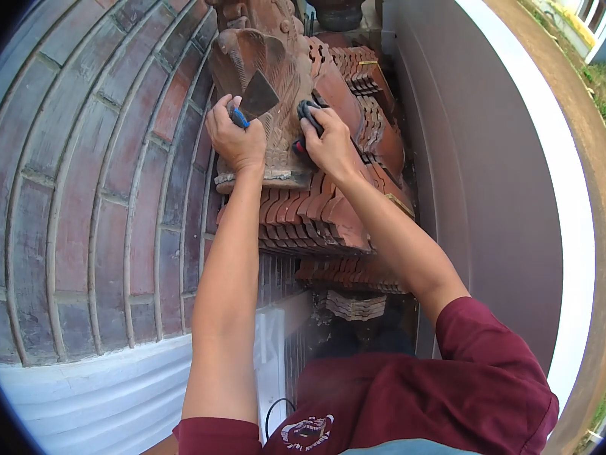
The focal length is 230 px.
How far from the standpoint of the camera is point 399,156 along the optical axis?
100.6cm

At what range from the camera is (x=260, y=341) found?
62.2 centimetres

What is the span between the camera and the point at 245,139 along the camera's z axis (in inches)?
12.15

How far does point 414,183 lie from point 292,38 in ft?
3.55

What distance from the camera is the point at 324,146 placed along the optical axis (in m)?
0.34

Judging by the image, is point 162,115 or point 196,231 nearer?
point 162,115

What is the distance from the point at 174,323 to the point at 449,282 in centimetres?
45.4

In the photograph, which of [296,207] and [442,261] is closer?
[442,261]

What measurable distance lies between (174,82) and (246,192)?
0.27m

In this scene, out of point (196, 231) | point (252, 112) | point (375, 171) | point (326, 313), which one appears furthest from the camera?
point (326, 313)

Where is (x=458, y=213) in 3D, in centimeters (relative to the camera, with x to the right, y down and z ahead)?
(53.6, -4.6, 67.8)

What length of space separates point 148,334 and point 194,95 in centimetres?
44.7

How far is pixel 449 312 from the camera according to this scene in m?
0.24

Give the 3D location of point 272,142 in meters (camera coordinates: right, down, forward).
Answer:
(-0.055, -0.148, 0.388)

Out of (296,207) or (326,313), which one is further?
(326,313)

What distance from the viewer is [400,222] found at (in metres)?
0.33

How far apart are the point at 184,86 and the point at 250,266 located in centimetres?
36.6

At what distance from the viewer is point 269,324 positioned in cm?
66.7

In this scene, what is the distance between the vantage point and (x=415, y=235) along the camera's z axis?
31.6cm

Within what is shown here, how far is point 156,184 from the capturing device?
0.32 metres

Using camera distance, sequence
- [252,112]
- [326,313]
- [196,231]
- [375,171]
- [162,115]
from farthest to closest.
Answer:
[326,313] → [375,171] → [196,231] → [162,115] → [252,112]

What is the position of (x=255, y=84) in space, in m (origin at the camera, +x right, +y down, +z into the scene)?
(-0.059, -0.168, 0.235)

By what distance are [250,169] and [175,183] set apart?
0.16 m
